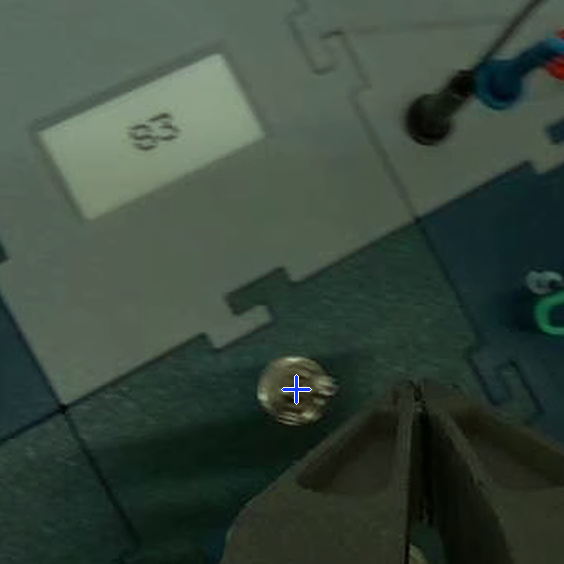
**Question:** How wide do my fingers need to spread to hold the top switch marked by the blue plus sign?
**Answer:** 1.9 cm

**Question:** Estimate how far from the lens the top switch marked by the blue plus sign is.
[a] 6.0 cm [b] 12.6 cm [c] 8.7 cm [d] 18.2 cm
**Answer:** d

